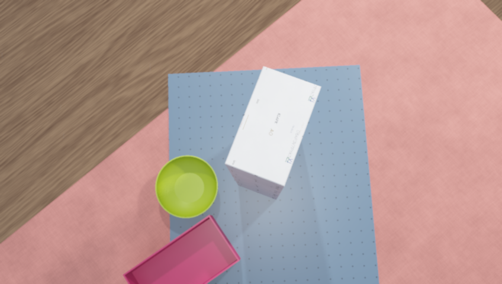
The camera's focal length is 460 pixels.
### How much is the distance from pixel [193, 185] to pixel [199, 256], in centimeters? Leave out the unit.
9.9

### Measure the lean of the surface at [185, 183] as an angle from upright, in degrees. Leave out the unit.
90

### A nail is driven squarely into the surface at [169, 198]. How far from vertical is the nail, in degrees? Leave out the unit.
35

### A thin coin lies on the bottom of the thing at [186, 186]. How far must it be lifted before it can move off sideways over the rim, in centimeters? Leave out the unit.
2.3

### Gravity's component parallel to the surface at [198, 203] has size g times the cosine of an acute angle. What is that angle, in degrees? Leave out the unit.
62

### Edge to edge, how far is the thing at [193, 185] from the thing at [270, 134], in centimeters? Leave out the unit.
2.7

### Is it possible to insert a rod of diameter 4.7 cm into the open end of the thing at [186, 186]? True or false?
true

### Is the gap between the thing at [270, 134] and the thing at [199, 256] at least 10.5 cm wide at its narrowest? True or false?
false

